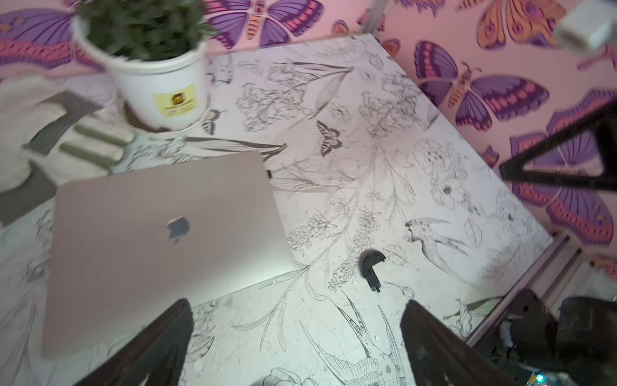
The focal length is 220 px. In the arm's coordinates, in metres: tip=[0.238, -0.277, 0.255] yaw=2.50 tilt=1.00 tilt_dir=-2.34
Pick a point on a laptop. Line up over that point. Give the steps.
Laptop: at (165, 234)
Where the gripper would land: (266, 318)
Offset right in the image ≈ -0.156 m
Offset up in the image ≈ 0.104 m
Image right, in the arm's axes = (cos(yaw), sin(yaw)) = (cos(2.50), sin(2.50)) = (-0.801, 0.598)
Image up, in the arm's axes = (-sin(yaw), cos(yaw)) = (-0.598, -0.801)
Move = offset right × image right + offset up × image up = -0.156 × (-0.801, 0.598) + 0.104 × (-0.598, -0.801) = (0.063, -0.177) m
Target = tip + move = (0.238, -0.277) + (0.063, -0.177) = (0.301, -0.454) m
Length of the move = √(0.063² + (-0.177)²) = 0.188 m
Lined up before the move (within 0.02 m)? 0.188 ≥ 0.02, so no
